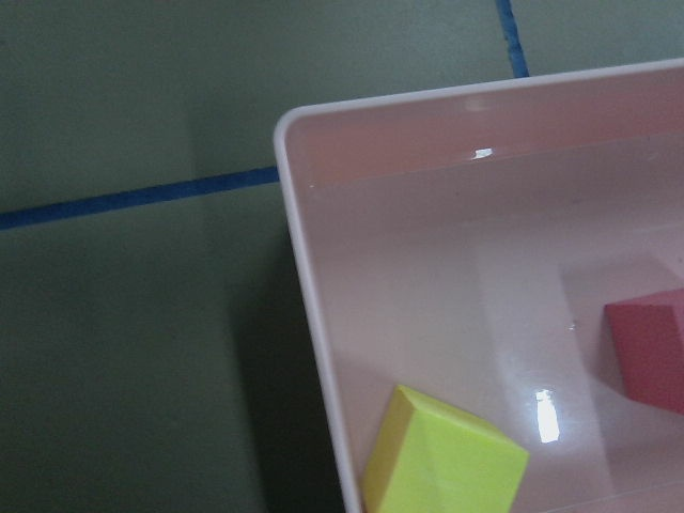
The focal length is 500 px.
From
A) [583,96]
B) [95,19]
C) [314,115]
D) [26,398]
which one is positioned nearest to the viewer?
[314,115]

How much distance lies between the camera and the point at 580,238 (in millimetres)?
323

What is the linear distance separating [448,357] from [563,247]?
104mm

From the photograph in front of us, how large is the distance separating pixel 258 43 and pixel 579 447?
328mm

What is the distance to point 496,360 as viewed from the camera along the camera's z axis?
1.023ft

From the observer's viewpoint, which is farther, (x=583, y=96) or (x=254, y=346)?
(x=254, y=346)

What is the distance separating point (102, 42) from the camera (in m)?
0.315

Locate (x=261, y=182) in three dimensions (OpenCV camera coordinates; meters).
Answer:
(-0.051, -0.049, 0.313)

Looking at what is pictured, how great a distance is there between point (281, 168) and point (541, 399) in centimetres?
22.1

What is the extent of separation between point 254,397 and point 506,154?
0.221 meters

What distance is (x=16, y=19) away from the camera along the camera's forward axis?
312 millimetres

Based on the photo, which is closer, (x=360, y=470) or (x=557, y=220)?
(x=360, y=470)

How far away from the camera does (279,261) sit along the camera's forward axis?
0.310 meters

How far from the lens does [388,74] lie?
326mm

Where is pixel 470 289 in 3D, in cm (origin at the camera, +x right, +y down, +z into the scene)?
(8.1, 1.9, 31.5)

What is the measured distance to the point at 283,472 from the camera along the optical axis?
0.299 meters

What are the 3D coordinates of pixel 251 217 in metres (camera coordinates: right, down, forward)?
(-0.057, -0.026, 0.311)

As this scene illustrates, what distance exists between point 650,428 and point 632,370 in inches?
1.71

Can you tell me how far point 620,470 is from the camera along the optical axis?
31.1 centimetres

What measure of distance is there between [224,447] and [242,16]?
10.70 inches

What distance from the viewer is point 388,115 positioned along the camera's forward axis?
0.226m

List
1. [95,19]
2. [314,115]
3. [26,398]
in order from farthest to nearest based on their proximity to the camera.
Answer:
[95,19], [26,398], [314,115]

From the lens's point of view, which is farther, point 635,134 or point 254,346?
point 635,134
